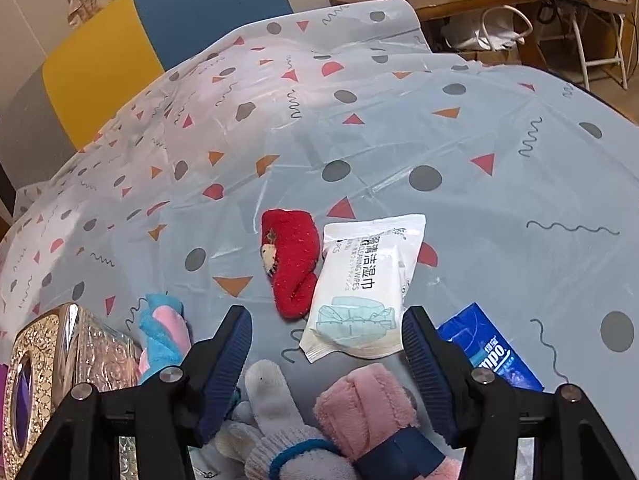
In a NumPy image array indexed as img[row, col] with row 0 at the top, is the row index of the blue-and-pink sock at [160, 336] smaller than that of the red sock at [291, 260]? no
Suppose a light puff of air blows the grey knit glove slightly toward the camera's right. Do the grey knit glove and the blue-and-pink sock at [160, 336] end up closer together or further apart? further apart
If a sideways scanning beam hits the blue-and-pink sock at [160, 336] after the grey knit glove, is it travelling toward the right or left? left
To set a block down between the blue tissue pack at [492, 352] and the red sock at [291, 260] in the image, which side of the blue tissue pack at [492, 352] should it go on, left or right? left
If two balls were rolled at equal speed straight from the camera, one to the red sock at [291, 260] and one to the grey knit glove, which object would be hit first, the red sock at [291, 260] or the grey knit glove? the grey knit glove
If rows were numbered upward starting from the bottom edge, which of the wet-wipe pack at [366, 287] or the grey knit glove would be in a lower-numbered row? the grey knit glove
